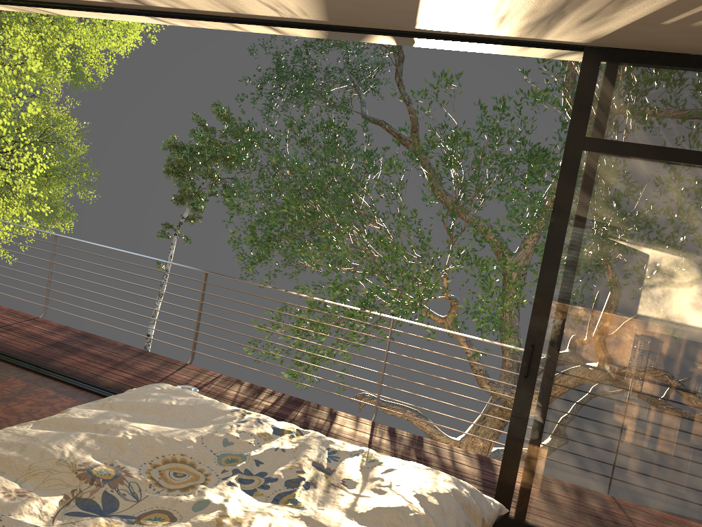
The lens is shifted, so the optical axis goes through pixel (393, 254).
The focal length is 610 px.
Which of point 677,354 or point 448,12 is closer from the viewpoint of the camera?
point 448,12

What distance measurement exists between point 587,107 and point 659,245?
74 centimetres

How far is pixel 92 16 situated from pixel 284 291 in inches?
106

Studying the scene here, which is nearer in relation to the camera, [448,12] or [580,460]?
[448,12]

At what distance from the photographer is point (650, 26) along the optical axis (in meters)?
2.30

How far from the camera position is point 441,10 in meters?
2.54

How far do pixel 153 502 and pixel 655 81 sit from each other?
8.79ft

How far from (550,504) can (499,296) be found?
178 inches

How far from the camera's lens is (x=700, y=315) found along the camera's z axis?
9.10 ft

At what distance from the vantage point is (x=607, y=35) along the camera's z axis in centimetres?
260

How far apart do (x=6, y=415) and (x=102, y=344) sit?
5.33ft

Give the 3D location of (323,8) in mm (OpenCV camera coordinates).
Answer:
(-329, -1167, 2880)

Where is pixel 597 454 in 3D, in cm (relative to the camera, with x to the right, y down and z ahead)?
(98, 96, 292)

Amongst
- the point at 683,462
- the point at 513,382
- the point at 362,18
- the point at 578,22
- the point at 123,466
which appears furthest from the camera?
the point at 513,382

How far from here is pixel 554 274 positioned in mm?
2984

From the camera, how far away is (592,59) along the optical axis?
2.92 m

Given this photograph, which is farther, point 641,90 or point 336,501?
point 641,90

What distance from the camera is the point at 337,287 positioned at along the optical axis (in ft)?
24.5

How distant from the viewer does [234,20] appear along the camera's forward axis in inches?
143

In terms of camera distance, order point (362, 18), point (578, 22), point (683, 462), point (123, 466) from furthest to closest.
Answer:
point (362, 18) > point (683, 462) > point (578, 22) > point (123, 466)

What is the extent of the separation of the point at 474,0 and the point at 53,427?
2.14 m

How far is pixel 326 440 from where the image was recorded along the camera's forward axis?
2.37 m

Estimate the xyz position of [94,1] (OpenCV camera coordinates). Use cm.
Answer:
(-184, -156, 373)
